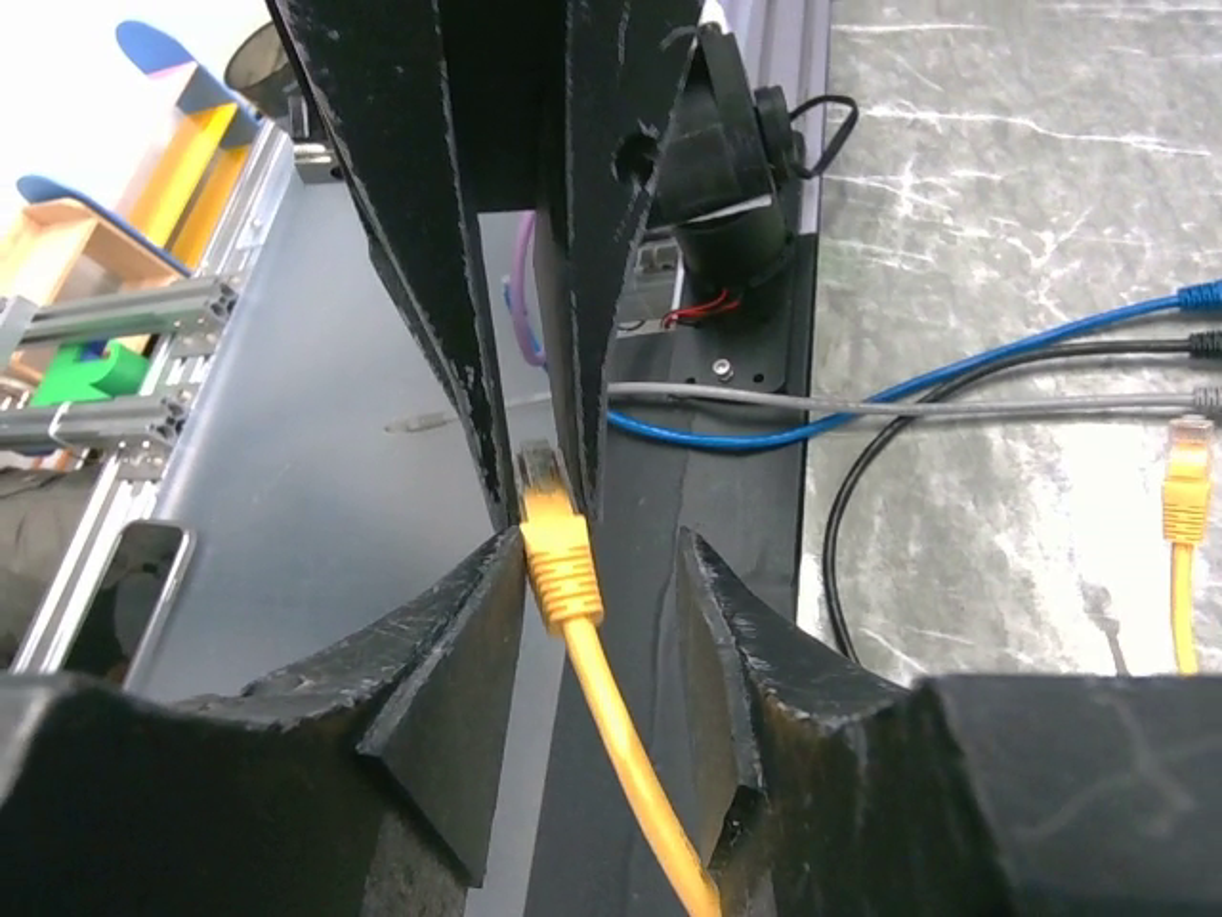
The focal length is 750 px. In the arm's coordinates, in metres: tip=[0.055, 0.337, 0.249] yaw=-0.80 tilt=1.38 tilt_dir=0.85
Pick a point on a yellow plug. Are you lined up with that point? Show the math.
Yellow plug: at (566, 593)
Spot straight below the gripper: (598, 548)
Offset right in the image ≈ -0.005 m
Offset up in the image ≈ -0.011 m
Image right, in the arm's axes = (cos(yaw), sin(yaw)) = (cos(-0.80), sin(-0.80)) = (0.697, -0.717)
Image up, in the arm's axes = (-sin(yaw), cos(yaw)) = (0.717, 0.697)
Move = offset right × image right + offset up × image up = -0.005 × (0.697, -0.717) + (-0.011) × (0.717, 0.697) = (-0.011, -0.004) m
Target = tip + move = (0.055, 0.337) + (-0.011, -0.004) = (0.044, 0.333) m
Length of the move = √((-0.011)² + (-0.004)²) = 0.012 m
Lined up (within 0.02 m)? 0.012 < 0.02, so yes
